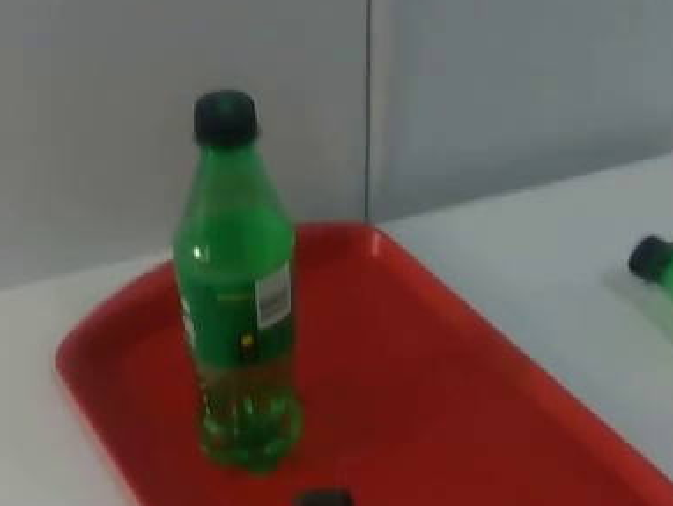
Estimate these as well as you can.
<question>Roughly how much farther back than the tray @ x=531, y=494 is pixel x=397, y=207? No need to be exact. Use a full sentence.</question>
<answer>Relative to the tray @ x=531, y=494, pixel x=397, y=207 is further back by 235 mm.</answer>
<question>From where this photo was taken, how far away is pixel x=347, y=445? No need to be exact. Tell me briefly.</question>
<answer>Pixel x=347, y=445 is at a depth of 637 mm.</answer>
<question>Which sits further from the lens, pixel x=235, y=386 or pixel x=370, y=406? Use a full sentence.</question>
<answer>Between pixel x=370, y=406 and pixel x=235, y=386, the greater distance from the camera belongs to pixel x=370, y=406.</answer>
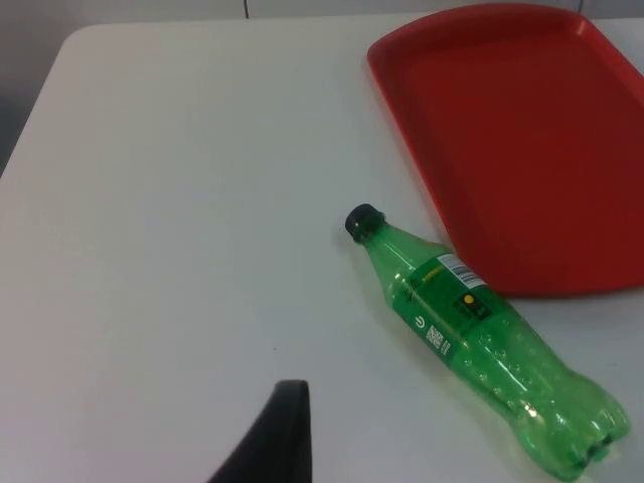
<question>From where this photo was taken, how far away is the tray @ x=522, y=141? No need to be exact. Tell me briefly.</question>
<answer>The tray @ x=522, y=141 is at a depth of 578 mm.</answer>
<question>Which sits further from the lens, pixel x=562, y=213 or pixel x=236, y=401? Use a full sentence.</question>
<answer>Between pixel x=236, y=401 and pixel x=562, y=213, the greater distance from the camera belongs to pixel x=562, y=213.</answer>
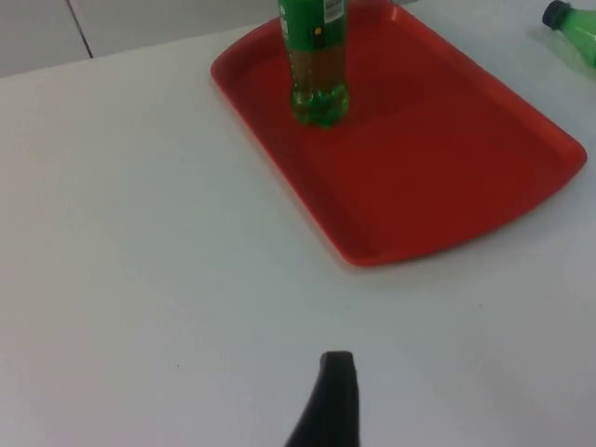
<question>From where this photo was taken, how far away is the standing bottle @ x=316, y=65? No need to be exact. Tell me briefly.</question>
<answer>The standing bottle @ x=316, y=65 is at a depth of 532 mm.</answer>
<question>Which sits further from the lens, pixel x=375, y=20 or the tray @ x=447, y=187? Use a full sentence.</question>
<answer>Between the tray @ x=447, y=187 and pixel x=375, y=20, the greater distance from the camera belongs to pixel x=375, y=20.</answer>
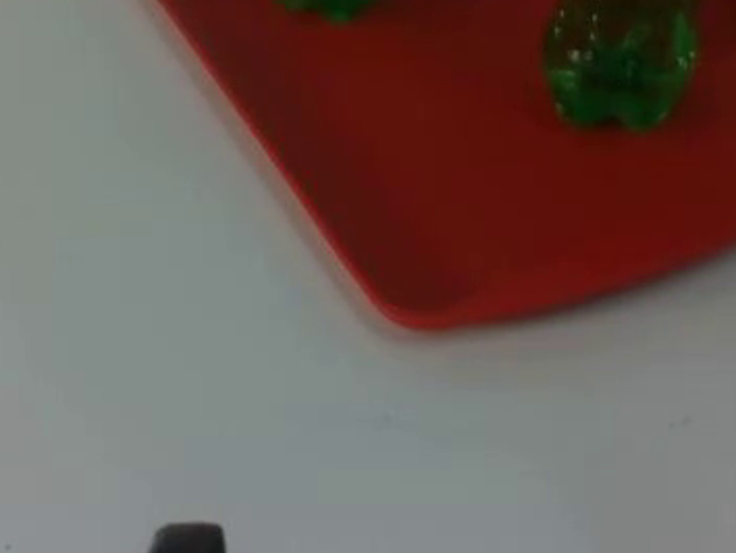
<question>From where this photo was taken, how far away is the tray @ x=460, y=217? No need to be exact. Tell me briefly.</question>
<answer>The tray @ x=460, y=217 is at a depth of 516 mm.</answer>
